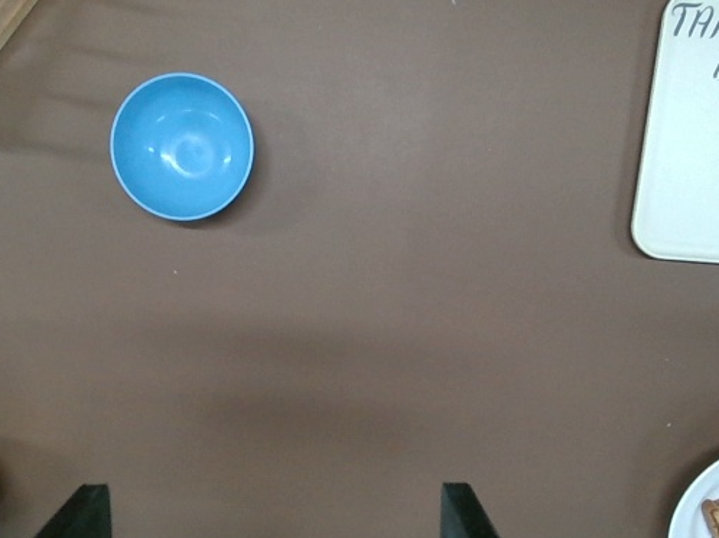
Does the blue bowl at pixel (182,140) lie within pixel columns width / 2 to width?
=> No
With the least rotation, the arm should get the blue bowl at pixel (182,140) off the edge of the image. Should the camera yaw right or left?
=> Right
